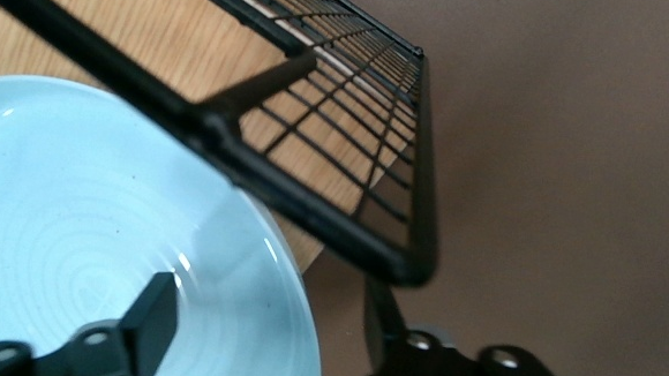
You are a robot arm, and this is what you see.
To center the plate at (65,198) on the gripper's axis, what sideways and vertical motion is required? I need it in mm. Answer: 79 mm to the left; 34 mm up.
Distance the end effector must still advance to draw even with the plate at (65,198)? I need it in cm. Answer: Approx. 0.9 cm.
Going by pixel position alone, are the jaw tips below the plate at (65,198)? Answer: Yes.
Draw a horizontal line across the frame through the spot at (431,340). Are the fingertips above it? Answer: Yes.
